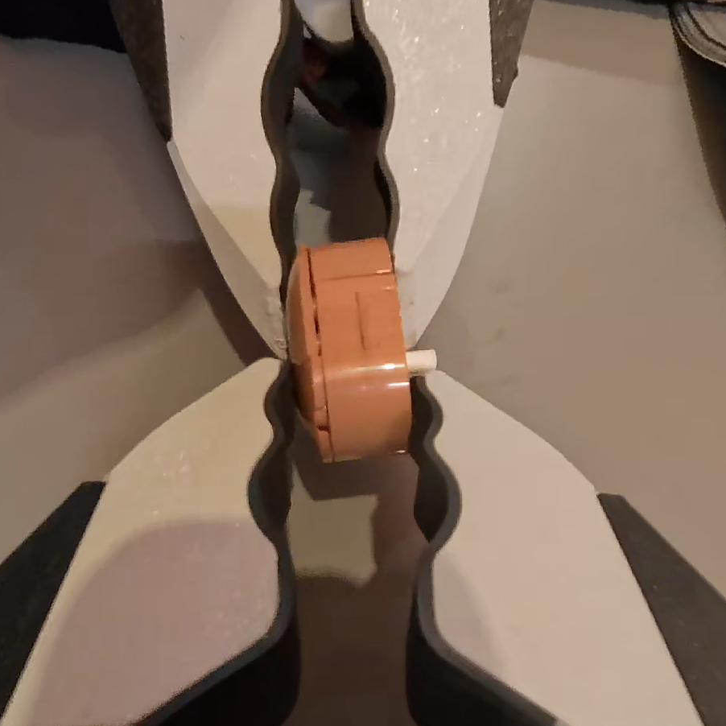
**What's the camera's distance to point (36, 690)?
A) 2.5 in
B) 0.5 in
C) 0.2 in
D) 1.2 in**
A) 2.5 in

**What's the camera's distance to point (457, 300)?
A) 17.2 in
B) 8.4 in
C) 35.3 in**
B) 8.4 in

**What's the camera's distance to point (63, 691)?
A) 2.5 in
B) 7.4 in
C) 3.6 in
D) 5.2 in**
A) 2.5 in

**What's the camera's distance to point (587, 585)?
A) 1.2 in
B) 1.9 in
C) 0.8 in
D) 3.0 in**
D) 3.0 in

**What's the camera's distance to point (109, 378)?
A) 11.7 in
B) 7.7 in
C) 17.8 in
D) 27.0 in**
B) 7.7 in

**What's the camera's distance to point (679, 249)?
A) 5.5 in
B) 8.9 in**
B) 8.9 in

